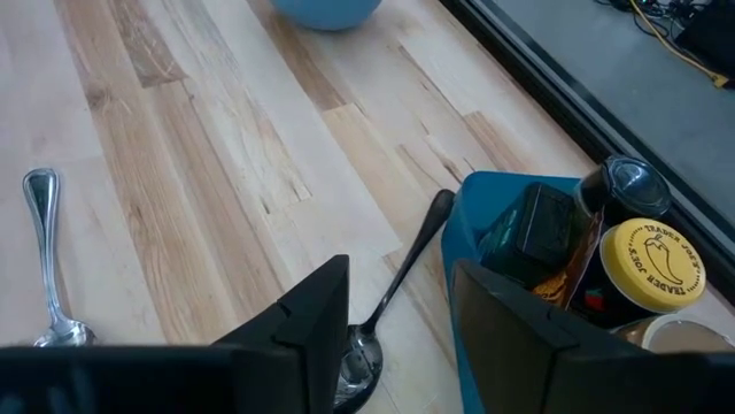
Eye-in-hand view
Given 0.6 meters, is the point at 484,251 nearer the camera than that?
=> Yes.
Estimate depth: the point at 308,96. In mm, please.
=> 358
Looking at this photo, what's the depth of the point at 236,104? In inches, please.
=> 13.3
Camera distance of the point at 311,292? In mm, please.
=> 79
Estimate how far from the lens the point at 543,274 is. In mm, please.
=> 219
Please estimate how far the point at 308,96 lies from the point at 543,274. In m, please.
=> 0.258
